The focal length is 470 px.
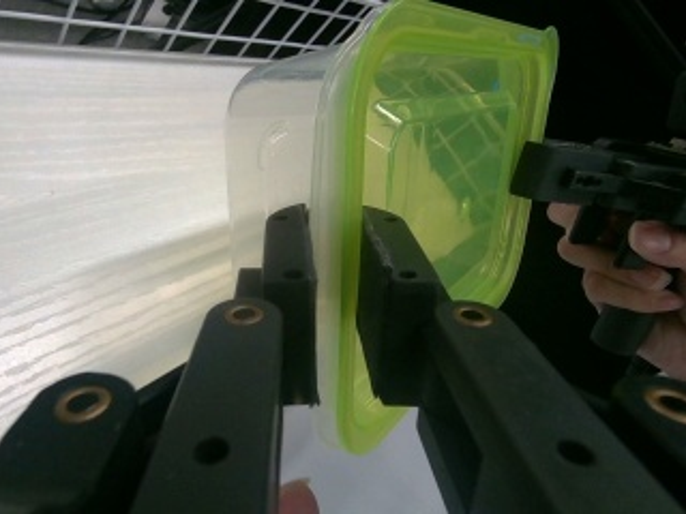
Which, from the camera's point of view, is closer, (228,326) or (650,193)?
(228,326)

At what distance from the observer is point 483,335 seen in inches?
2.89

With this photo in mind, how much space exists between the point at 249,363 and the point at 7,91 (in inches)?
13.46

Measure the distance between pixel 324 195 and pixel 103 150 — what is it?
0.32 m

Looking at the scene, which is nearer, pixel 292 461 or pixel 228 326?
pixel 228 326

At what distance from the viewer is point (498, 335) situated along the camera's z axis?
2.90 inches

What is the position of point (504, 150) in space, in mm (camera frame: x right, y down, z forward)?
(69, -46, 207)

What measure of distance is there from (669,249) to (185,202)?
352mm

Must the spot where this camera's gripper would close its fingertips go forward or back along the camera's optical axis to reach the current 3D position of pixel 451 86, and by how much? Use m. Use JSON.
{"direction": "forward", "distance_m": 0.069}

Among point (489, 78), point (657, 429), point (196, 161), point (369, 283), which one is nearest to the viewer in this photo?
point (657, 429)

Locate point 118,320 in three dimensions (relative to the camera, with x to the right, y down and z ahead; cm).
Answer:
(-16.7, 4.7, 33.0)

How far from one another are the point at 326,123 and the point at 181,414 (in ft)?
0.23

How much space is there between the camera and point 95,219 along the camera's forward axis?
351mm

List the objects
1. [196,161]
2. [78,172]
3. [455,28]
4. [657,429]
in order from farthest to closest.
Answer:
[196,161]
[78,172]
[455,28]
[657,429]

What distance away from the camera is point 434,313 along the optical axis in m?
0.08

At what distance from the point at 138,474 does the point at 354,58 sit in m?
0.09

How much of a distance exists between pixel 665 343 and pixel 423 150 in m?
0.18

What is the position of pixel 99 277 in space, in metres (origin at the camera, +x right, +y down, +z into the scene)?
(-0.185, 0.015, 0.336)

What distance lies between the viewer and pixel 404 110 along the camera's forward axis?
0.18 metres

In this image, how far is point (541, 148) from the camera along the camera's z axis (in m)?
0.20

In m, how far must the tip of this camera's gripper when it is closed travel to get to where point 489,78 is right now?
0.12

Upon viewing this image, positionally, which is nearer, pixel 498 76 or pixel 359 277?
pixel 359 277

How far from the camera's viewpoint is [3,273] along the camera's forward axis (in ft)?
0.95

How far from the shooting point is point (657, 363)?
0.27 m

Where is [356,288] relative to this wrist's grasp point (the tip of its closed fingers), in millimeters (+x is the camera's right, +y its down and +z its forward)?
(3, 1, -6)

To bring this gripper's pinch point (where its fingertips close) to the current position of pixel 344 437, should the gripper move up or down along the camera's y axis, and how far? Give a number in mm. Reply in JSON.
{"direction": "down", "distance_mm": 45}

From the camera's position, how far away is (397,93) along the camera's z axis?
0.577ft
